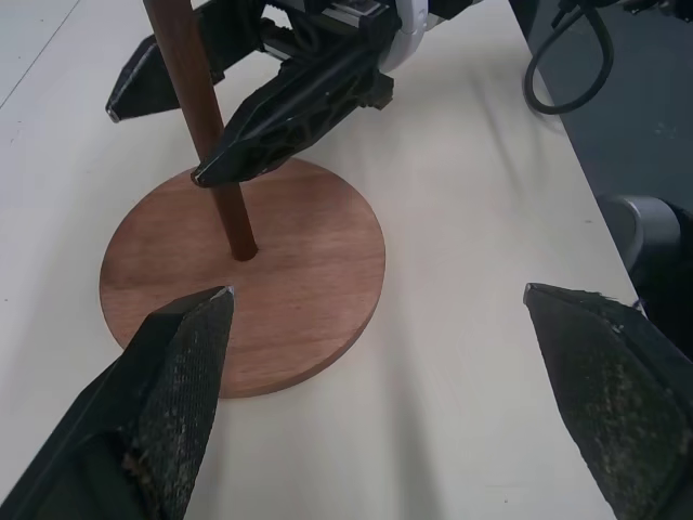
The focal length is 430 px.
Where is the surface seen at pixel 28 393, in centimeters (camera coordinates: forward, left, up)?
(18.5, 13.9, -5.8)

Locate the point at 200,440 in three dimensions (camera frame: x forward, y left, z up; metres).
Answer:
(0.079, 0.027, -0.033)

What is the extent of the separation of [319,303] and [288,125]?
0.087 m

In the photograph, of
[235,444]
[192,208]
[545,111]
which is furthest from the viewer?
[545,111]

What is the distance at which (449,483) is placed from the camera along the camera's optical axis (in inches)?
6.48

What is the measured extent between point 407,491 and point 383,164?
177 mm

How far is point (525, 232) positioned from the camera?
0.761 ft

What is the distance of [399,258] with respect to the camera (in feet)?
0.730

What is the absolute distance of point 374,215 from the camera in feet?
0.736

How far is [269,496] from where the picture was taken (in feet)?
0.532

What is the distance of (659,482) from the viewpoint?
0.060 m

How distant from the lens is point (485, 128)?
28.0 cm

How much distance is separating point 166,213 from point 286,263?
7.2cm

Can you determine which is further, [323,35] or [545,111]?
[545,111]

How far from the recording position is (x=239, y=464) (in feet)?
0.553

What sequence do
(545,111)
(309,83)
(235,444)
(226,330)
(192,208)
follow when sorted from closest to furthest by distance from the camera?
(226,330) < (309,83) < (235,444) < (192,208) < (545,111)

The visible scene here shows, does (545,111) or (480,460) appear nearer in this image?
(480,460)

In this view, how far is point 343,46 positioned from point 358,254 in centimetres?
9.5

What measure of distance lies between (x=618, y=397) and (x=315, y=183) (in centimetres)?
19.0

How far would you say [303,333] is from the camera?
0.188 meters

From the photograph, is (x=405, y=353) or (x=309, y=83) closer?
(x=309, y=83)

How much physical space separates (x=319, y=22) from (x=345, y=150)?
0.110 meters

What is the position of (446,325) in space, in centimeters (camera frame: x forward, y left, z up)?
(20.1, -4.7, -3.0)
